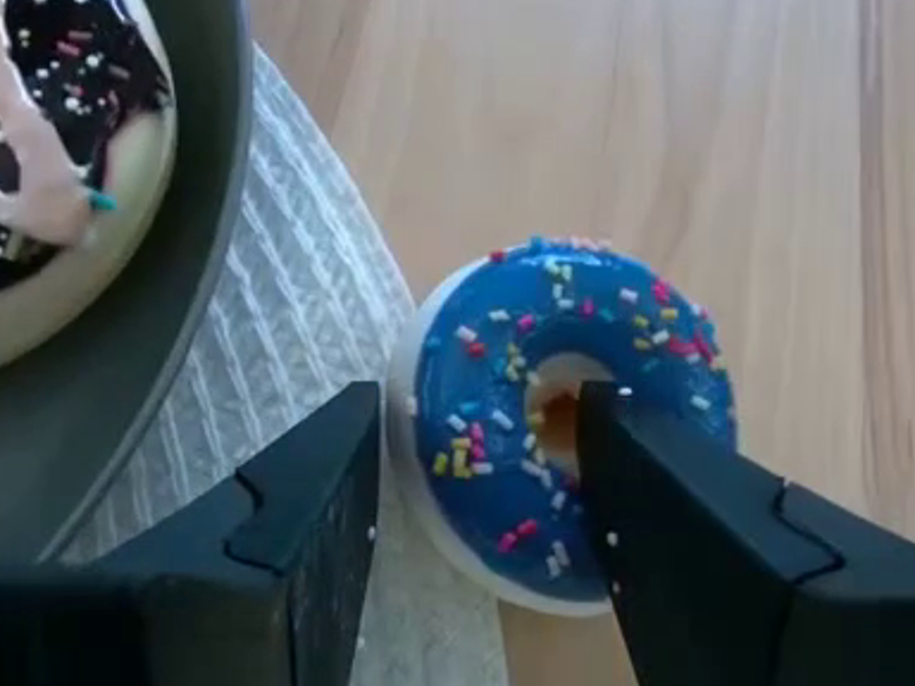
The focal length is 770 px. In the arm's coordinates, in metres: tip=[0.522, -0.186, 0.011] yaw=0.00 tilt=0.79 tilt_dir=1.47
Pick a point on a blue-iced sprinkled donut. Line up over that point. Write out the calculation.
Blue-iced sprinkled donut: at (556, 315)
Spot straight below the gripper: (461, 419)
Error right in the picture ≈ 0.011 m
Error up in the picture ≈ 0.010 m
Picture right, in the arm's axes = (cos(yaw), sin(yaw)) = (cos(0.00), sin(0.00)) = (1.000, 0.000)
Picture up, in the arm's axes = (-sin(yaw), cos(yaw)) = (0.000, 1.000)
Move = error right × picture right + error up × picture up = 0.011 × (1.000, 0.000) + 0.010 × (0.000, 1.000) = (0.011, 0.010) m
Goal = tip + move = (0.522, -0.186) + (0.011, 0.010) = (0.533, -0.176) m
Distance to move = √(0.011² + 0.010²) = 0.015 m
Lined up before moving (within 0.02 m)? 0.015 < 0.02, so yes
